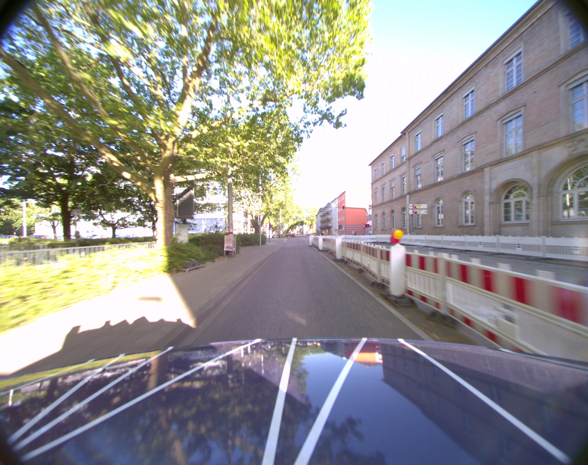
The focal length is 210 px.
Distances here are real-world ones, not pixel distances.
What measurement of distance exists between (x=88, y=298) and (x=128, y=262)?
7.28ft

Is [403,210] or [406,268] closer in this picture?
[406,268]

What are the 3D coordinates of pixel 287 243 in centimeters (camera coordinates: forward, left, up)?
(3128, 121, -130)

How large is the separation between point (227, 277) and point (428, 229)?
836 inches

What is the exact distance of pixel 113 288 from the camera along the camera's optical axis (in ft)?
16.4

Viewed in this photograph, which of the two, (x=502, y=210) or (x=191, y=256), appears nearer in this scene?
(x=191, y=256)

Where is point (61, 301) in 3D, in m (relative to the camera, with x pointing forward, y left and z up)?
(3.88, 4.39, -1.25)

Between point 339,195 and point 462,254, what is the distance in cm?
4948

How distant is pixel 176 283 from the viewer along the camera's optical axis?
20.7ft

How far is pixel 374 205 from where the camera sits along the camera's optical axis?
118ft

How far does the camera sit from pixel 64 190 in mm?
13019

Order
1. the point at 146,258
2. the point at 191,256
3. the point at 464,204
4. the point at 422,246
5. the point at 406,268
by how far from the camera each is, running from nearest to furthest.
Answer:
the point at 406,268 < the point at 146,258 < the point at 191,256 < the point at 464,204 < the point at 422,246

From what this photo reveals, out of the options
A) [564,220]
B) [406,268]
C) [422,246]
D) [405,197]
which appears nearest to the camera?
[406,268]

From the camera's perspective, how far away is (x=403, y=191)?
2685 centimetres

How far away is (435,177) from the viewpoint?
2011 centimetres

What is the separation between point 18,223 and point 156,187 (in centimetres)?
9869

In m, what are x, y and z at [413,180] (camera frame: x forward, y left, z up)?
(23.79, -13.59, 6.21)

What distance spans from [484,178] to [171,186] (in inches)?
782

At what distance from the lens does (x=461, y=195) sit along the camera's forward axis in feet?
55.3

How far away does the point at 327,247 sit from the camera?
1608 centimetres

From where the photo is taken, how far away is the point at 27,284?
356 cm

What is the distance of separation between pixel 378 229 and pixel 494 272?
27410 millimetres

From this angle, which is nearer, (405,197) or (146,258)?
(146,258)
